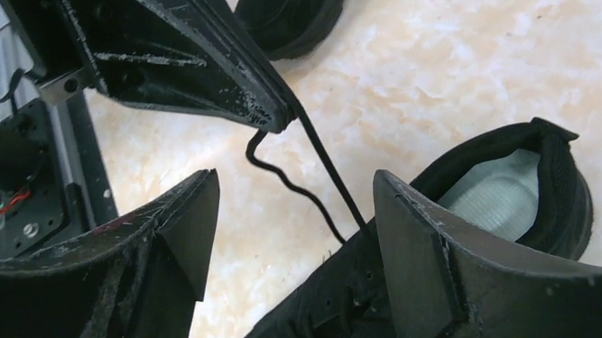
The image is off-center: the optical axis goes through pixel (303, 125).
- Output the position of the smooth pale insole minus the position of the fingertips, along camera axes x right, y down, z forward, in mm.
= (112, 21, 72)
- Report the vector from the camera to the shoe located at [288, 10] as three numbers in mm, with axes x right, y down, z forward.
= (-14, -107, 363)
